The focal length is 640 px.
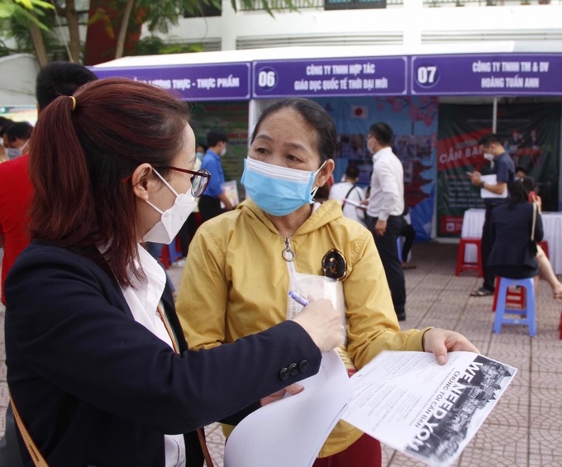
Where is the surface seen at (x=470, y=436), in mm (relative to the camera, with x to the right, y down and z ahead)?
(352, 377, 1191)

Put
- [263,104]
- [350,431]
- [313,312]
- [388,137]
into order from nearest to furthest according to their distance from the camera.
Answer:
[313,312], [350,431], [388,137], [263,104]

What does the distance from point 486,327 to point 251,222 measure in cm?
480

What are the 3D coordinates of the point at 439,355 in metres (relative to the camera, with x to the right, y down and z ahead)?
(0.39, 0.30, 1.57)

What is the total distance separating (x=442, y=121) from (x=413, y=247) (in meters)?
2.29

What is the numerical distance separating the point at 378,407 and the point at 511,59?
24.6 ft

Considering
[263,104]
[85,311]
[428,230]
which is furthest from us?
[428,230]

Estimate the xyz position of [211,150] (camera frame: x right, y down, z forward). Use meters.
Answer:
(-0.93, -1.11, 8.62)

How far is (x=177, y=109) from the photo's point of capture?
1.30 m

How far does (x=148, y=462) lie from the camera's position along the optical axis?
1217mm

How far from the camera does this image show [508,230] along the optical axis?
20.0ft

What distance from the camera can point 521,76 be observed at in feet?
25.9

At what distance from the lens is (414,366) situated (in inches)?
60.8

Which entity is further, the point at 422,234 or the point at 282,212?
the point at 422,234

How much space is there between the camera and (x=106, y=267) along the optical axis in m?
1.22

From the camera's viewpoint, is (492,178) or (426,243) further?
(426,243)

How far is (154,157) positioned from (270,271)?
2.07 feet

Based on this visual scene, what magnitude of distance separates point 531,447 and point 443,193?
27.6 ft

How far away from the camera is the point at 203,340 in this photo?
173cm

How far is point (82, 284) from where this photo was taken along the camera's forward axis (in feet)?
3.63

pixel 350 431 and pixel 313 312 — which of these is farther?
pixel 350 431

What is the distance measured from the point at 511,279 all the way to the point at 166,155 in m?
5.41

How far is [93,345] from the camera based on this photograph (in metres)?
1.05
